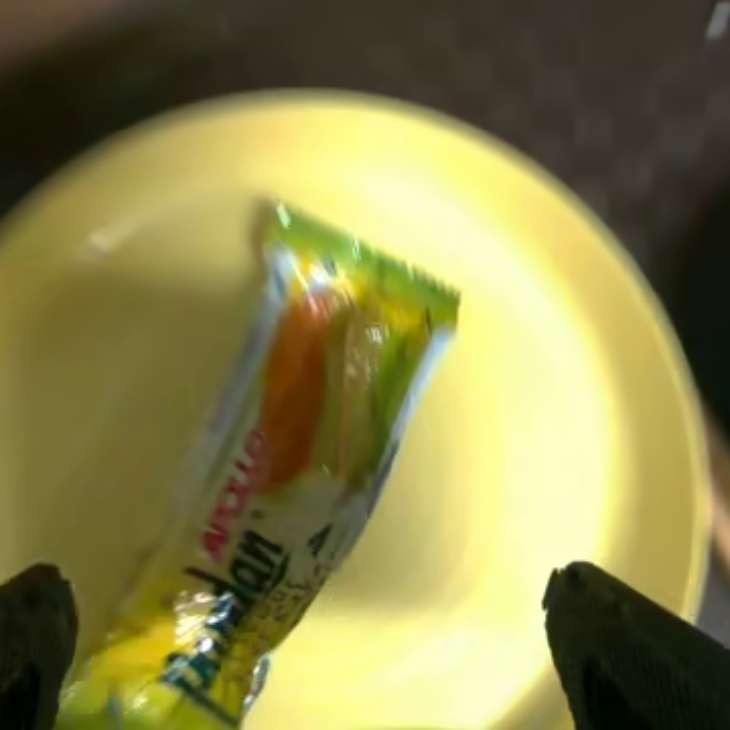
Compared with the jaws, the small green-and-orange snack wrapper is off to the right.
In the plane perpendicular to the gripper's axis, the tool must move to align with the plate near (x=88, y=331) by 2 inches to the left and 0 inches up.
